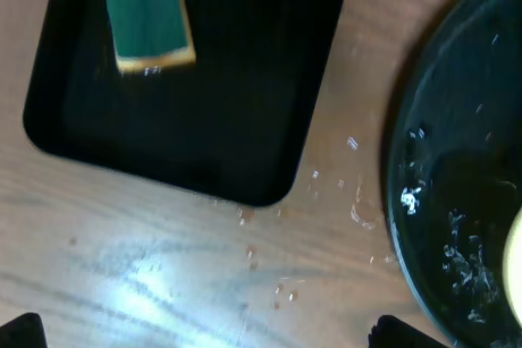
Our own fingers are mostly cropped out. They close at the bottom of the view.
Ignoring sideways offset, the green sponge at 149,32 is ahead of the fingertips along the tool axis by 21.2 centimeters.
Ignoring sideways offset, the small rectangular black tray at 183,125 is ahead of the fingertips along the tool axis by 21.3 centimeters.
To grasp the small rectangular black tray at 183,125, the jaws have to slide left.
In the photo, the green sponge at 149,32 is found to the left of the gripper.
